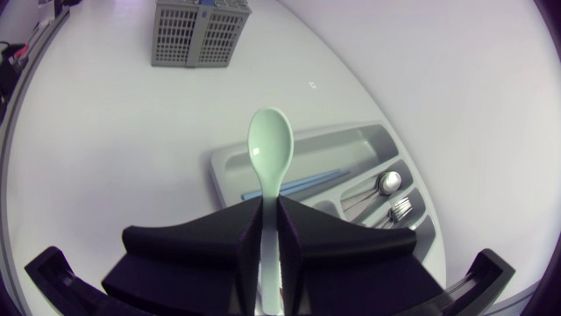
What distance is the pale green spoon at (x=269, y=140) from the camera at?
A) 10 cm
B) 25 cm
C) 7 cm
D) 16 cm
A)
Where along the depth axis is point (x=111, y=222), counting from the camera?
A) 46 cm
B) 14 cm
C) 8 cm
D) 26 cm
B)
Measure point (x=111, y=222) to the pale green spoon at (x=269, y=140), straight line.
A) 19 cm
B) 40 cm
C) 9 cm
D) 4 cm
A)
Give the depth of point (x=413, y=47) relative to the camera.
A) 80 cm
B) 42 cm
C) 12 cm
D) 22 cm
B)
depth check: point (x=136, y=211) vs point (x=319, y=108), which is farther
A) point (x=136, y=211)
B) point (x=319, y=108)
B)
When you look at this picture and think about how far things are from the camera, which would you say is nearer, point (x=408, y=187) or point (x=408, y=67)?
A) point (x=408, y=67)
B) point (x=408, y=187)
B)
